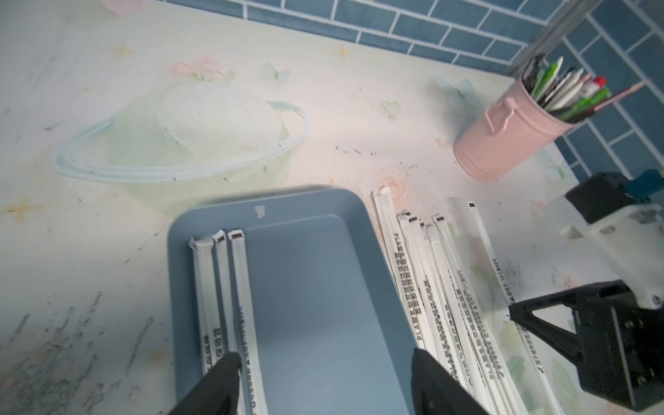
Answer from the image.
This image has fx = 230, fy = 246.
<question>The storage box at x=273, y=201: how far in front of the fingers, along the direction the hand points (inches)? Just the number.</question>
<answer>5.9</answer>
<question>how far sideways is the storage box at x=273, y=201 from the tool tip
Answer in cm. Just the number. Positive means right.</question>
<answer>-5.1</answer>
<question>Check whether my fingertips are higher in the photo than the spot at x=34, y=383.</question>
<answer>yes</answer>
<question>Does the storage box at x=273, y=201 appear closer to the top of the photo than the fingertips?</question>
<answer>yes</answer>
